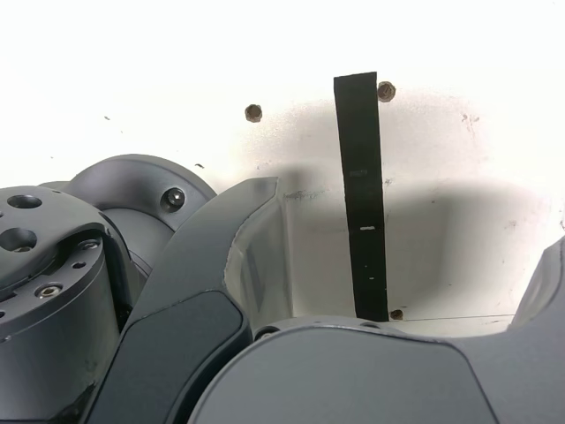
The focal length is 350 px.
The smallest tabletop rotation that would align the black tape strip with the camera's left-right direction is 81°.
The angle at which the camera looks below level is 65°.
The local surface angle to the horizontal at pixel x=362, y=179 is 0°.
